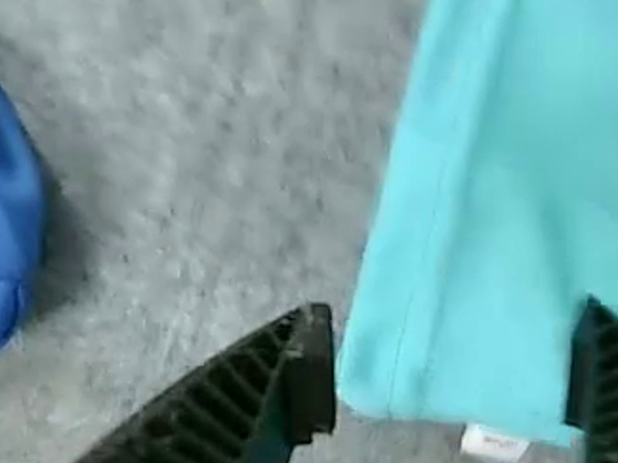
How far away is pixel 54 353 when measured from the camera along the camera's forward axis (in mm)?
217

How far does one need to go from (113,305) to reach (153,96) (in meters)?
0.05

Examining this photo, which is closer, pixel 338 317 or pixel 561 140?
pixel 561 140

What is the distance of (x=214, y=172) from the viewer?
205 millimetres

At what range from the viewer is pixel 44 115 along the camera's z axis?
207 mm

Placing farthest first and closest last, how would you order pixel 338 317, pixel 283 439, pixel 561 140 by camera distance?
pixel 338 317 → pixel 561 140 → pixel 283 439

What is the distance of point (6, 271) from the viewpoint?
186 millimetres

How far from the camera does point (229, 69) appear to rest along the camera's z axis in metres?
0.20

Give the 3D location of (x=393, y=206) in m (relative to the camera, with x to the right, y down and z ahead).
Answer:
(0.018, -0.005, 0.186)

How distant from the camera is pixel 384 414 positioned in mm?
199

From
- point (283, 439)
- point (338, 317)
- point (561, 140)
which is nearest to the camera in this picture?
point (283, 439)

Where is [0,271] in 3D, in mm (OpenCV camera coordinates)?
(-64, 8, 186)

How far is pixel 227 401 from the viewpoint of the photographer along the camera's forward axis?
10.9 cm

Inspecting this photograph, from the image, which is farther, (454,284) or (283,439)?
(454,284)

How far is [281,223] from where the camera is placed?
20.6cm

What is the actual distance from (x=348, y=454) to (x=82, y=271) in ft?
0.26

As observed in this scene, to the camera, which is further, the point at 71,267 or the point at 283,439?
the point at 71,267

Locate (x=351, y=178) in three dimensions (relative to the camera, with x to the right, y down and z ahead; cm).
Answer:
(1.0, -1.2, 20.2)

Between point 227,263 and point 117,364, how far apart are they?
0.122 ft

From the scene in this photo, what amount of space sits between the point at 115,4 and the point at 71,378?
90 mm

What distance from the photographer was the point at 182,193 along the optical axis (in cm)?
20.7

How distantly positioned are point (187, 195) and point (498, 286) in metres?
0.07

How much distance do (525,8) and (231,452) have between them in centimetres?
11.7
